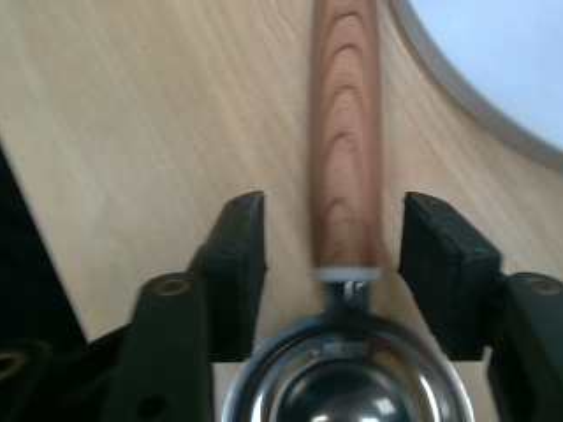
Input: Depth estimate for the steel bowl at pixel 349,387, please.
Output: 11 centimeters
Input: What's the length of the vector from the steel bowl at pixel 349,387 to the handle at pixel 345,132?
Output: 8 centimeters
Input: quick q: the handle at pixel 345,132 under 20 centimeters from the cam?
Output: yes
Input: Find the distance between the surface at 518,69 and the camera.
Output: 12 centimeters
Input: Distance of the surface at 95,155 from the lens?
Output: 15 centimeters
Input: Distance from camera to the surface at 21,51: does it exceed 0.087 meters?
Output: yes
